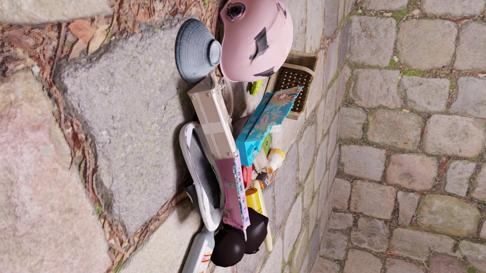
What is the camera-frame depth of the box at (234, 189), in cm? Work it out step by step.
Edges: (233, 157), (245, 241)
True span parallel to the image plane ≈ 21.4 cm
Span in the image = sqrt((245 - 233)^2 + (241 - 157)^2) = 85 px
Focal length ≈ 350 px
Depth = focal length * true span / span in the image = 350 * 21.4 / 85 = 88.1 cm
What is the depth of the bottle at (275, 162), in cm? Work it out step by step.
Edges: (279, 149), (268, 173)
True span parallel to the image plane ≈ 10.2 cm
Span in the image = sqrt((279 - 268)^2 + (173 - 149)^2) = 26 px
Depth = focal length * true span / span in the image = 350 * 10.2 / 26 = 137.3 cm
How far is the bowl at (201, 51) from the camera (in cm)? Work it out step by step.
Edges: (193, 18), (193, 83)
True span parallel to the image plane ≈ 14.1 cm
Span in the image = 83 - 18 = 65 px
Depth = focal length * true span / span in the image = 350 * 14.1 / 65 = 75.9 cm
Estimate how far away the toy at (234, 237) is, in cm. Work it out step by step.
Edges: (210, 258), (268, 219)
True span parallel to the image plane ≈ 20.1 cm
Span in the image = sqrt((268 - 210)^2 + (258 - 219)^2) = 70 px
Depth = focal length * true span / span in the image = 350 * 20.1 / 70 = 100.5 cm
